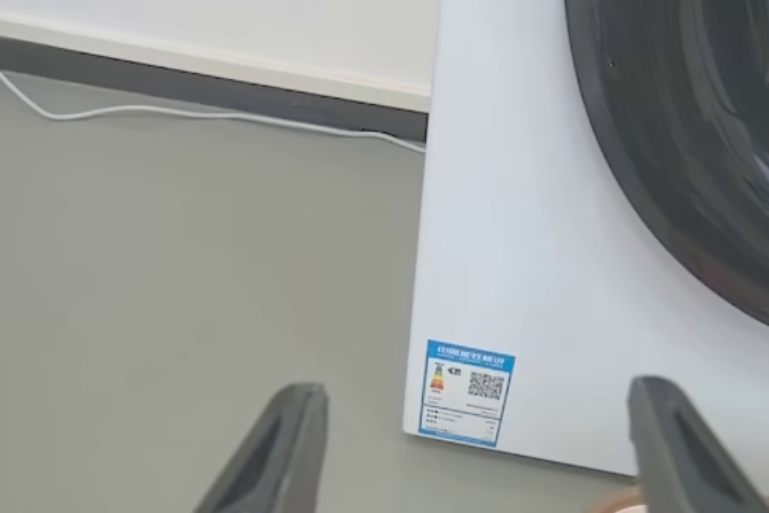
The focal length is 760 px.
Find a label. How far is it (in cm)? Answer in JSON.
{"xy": [467, 372], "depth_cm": 58.1}
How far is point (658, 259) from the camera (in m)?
0.485
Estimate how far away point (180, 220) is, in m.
0.866
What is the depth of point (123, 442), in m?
0.630
